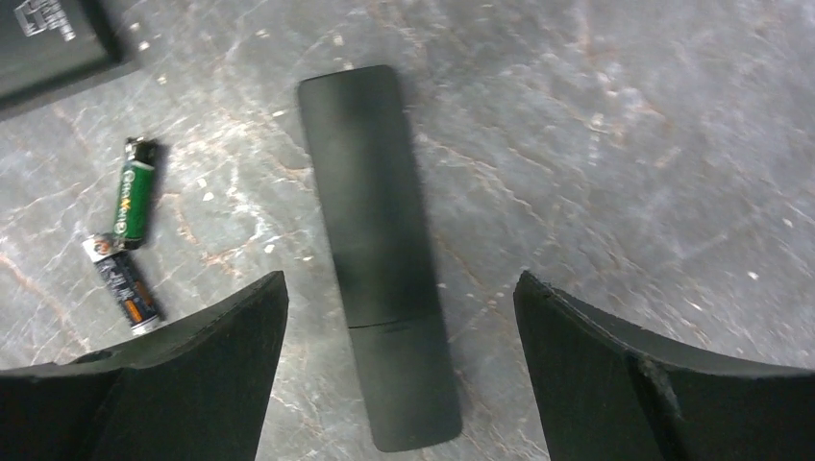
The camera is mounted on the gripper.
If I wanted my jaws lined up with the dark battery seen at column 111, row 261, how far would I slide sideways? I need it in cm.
About 11.1 cm to the left.
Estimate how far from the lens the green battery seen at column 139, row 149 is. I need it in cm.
About 15.4 cm from the camera.
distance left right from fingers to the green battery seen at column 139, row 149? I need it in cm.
9.7 cm to the left to line up with the green battery seen at column 139, row 149.
